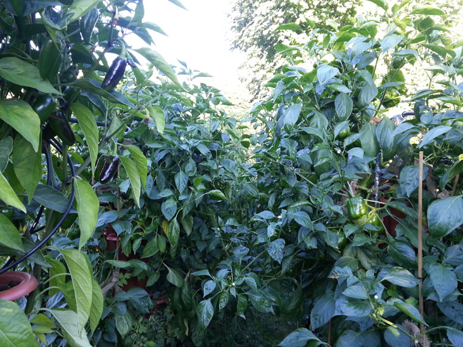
The true length of the dark purple jalapeno at (114, 74), not its pixel size, is 2.5 in.
End to end, the green pepper at (49, 60) spans about 2.5 in.
The physical width of the green pepper at (49, 60) comes out to 1.4 in.
From the image, the width of the dark purple jalapeno at (114, 74) is estimated at 1.1 in.
